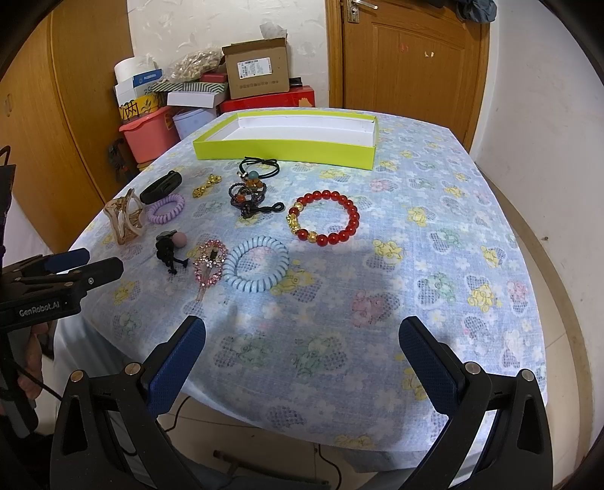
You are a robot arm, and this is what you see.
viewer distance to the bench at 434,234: 0.199 m.
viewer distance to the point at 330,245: 0.197 m.
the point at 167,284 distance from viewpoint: 0.178 m.
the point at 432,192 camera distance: 0.244 m.
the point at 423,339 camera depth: 0.080 m.
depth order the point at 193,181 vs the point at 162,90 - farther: The point at 162,90.
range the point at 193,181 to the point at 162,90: 0.772 m.
